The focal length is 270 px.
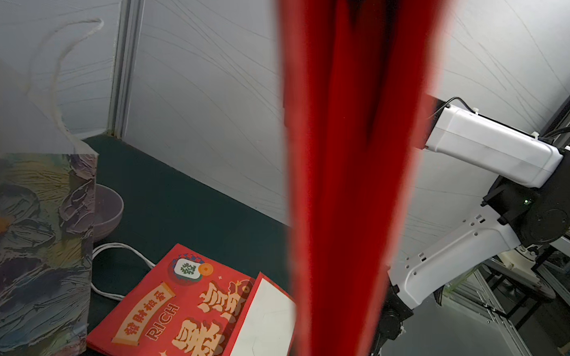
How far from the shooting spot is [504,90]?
1.913 ft

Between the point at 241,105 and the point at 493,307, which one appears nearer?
the point at 241,105

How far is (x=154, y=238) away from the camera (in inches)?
21.39

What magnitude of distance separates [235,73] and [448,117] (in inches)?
21.06

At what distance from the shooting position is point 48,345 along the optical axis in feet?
0.96

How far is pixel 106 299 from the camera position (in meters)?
0.41

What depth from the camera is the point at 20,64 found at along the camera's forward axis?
55.5 cm

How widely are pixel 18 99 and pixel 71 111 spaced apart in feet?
1.57

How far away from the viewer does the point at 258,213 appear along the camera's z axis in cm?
74.6

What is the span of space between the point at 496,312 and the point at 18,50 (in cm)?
132.6

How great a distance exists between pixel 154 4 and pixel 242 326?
0.71 m

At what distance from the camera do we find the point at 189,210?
647 mm

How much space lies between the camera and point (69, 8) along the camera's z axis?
1.951 ft

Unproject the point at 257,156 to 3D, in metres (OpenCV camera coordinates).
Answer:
(-0.071, -0.055, 0.764)

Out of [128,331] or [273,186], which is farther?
[273,186]

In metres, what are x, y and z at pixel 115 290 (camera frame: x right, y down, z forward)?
(-0.253, 0.160, 0.430)

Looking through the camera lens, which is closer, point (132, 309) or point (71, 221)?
point (71, 221)

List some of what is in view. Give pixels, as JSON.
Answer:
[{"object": "red bag", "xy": [346, 210]}]
